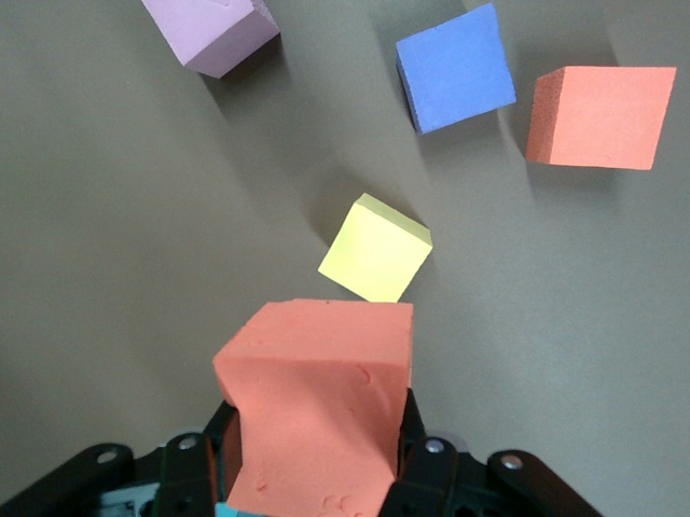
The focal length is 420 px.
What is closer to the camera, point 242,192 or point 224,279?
point 242,192

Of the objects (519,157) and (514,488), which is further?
(519,157)

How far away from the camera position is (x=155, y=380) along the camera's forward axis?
0.43m

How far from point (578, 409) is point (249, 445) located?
1.160 ft

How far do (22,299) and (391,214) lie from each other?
39.5cm

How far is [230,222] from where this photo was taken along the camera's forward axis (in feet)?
1.23

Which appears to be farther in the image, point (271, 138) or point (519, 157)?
point (271, 138)

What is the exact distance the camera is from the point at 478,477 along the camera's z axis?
109mm

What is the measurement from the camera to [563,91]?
25.6 centimetres

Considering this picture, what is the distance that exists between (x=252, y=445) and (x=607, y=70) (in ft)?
0.92

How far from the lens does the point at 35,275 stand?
41.9cm

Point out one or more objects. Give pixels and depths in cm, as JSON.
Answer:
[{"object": "orange block", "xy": [317, 415], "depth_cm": 12.7}, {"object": "blue-purple block", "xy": [456, 67], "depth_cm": 26.1}, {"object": "pink block", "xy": [210, 32], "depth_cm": 27.3}]

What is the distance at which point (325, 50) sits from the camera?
1.056ft

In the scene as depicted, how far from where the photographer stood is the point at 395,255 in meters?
0.30

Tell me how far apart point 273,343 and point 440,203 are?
0.24m

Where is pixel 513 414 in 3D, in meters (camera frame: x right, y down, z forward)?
(0.155, 0.142, 0.390)

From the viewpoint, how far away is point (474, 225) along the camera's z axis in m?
0.34

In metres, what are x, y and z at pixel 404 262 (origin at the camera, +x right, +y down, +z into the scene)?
(0.040, -0.001, 0.301)
